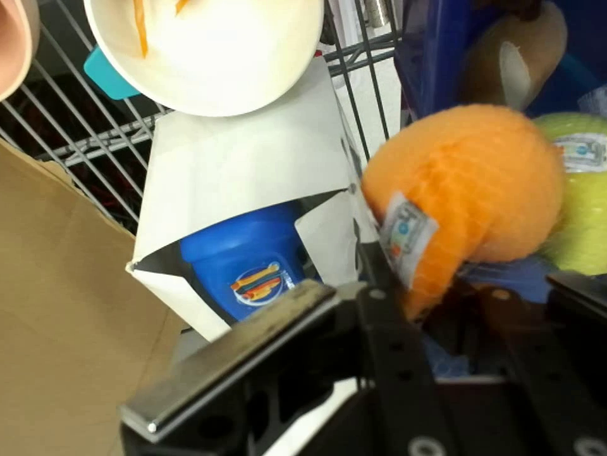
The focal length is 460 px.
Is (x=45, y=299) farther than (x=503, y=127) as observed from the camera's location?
Yes

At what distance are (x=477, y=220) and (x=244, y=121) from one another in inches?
8.54

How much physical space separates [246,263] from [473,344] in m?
0.161

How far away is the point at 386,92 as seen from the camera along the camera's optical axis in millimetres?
373

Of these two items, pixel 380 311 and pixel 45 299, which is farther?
pixel 45 299

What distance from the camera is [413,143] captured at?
14.6cm

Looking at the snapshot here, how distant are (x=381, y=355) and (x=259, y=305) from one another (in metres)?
0.198

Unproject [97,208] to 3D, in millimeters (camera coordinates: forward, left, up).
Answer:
(425, 186, 18)

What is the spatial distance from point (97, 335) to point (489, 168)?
365 mm

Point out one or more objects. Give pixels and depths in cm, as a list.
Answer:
- orange ball (477, 177): 13.1 cm

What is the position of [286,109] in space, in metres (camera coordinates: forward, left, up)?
(0.309, 0.011, 0.078)

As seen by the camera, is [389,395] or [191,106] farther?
[191,106]

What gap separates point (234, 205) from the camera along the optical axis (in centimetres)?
26.8

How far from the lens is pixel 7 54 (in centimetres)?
29.0

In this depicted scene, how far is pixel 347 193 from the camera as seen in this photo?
0.878 ft

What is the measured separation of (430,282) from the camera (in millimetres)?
133

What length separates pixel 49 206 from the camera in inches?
15.00

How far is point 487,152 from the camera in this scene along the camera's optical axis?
0.133 metres
